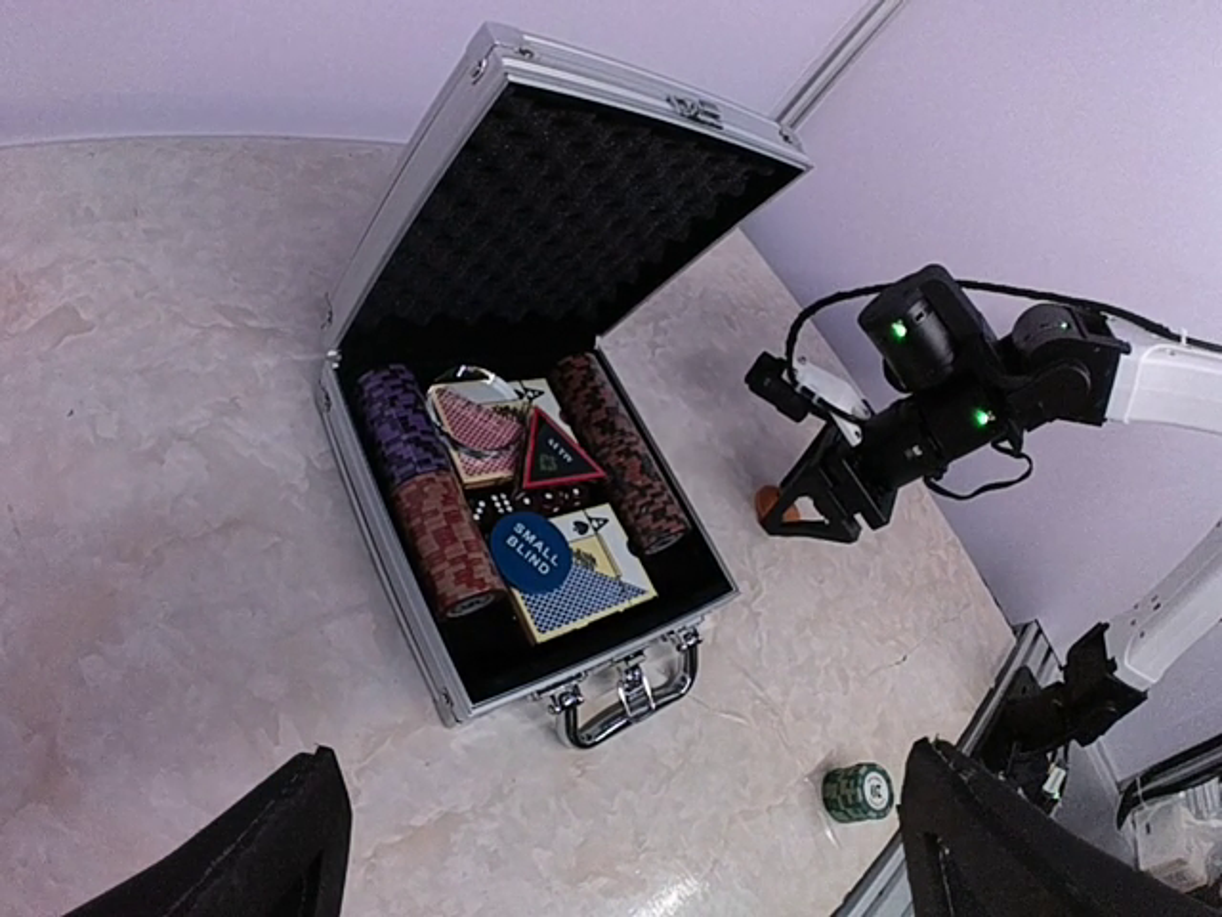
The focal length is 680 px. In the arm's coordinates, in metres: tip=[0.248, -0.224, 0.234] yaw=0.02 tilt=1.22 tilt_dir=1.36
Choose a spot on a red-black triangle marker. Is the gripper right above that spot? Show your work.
Red-black triangle marker: pixel (558, 463)
Going straight down, the gripper lands at: (346, 867)
Gap right in the picture ≈ 0.080 m
Gap up in the picture ≈ 0.234 m
Picture right, in the arm's axes = (cos(yaw), sin(yaw)) = (cos(0.02), sin(0.02)) = (1.000, 0.020)
Picture up, in the arm's axes = (-sin(yaw), cos(yaw)) = (-0.020, 1.000)
Move = gap right × picture right + gap up × picture up = 0.080 × (1.000, 0.020) + 0.234 × (-0.020, 1.000) = (0.075, 0.236) m
New position = tip + move = (0.248, -0.224) + (0.075, 0.236) = (0.323, 0.012) m
Length of the move = √(0.075² + 0.236²) = 0.248 m
Lined up (within 0.02 m)? 0.248 ≥ 0.02, so no
